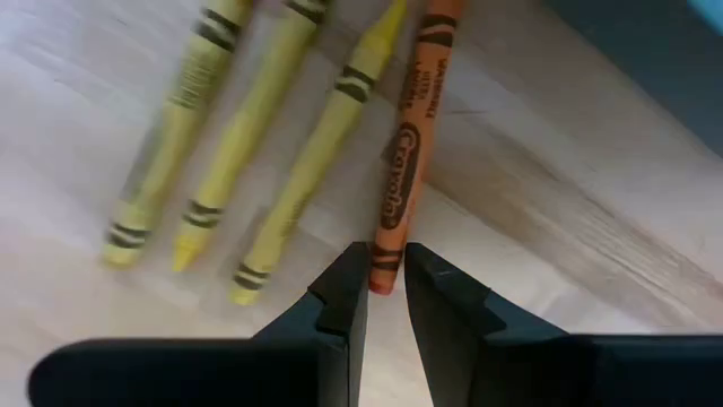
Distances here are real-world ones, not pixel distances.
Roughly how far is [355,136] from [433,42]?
0.104 ft

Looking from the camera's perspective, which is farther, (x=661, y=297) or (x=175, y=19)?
(x=661, y=297)

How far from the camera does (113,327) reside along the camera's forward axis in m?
0.12

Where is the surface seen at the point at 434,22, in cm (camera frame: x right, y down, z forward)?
(1.9, -4.6, 9.3)

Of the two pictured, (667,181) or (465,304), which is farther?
(667,181)

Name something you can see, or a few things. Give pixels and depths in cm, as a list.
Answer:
- orange crayon (403, 169): 10.1 cm

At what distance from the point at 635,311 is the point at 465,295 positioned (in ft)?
0.29

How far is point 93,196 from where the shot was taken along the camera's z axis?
10.9cm

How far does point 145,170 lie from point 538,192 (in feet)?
0.38

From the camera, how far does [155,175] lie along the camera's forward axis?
0.11m

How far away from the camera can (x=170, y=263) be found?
11.5 cm

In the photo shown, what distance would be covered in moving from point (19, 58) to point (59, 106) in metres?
0.01

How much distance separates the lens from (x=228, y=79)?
3.92 inches

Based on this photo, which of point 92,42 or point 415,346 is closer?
point 92,42

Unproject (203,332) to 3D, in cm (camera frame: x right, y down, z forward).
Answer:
(-5.2, 4.4, 12.2)

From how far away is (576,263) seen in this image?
0.12 metres

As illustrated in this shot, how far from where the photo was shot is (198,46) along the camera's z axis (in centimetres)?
9.7

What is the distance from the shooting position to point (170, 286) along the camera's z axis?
0.12m
